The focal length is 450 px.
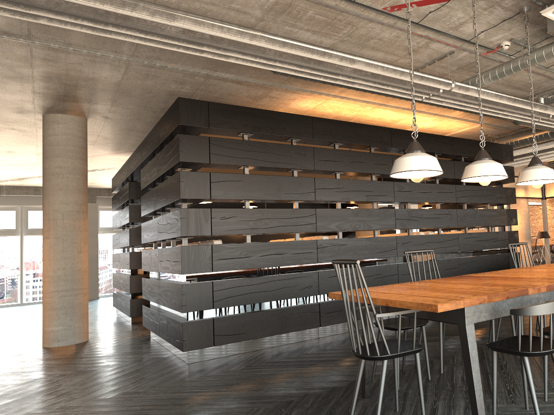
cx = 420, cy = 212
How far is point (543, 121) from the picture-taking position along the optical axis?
6452mm

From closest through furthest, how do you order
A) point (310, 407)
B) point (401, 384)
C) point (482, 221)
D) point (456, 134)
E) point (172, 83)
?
1. point (310, 407)
2. point (401, 384)
3. point (172, 83)
4. point (482, 221)
5. point (456, 134)

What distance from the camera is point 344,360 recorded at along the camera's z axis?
4.38 meters

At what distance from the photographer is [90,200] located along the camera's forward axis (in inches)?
496

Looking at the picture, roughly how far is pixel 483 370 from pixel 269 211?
9.80 feet

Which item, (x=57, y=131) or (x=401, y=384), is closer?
(x=401, y=384)

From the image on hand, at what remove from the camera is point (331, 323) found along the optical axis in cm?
556

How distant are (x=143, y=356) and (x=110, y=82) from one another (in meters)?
3.11

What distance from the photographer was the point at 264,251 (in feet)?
16.7

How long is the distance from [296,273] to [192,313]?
3.88 ft

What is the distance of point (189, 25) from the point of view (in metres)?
3.15

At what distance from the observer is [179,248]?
182 inches

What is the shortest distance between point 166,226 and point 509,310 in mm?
4186

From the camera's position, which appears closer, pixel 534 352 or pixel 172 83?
pixel 534 352

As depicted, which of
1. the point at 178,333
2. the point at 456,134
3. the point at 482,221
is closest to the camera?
the point at 178,333

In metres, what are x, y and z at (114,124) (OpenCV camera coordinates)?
(-4.55, -1.31, 6.71)

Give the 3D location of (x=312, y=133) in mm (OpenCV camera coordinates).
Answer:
(-1335, -978, 5616)

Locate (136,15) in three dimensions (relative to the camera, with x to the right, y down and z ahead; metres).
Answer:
(-1.87, -1.29, 2.96)

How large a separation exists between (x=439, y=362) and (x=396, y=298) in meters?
1.74

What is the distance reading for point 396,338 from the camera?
3.45 metres

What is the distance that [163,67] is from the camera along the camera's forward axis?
188 inches

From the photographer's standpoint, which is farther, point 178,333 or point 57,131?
point 57,131

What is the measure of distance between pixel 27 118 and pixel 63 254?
1986 millimetres
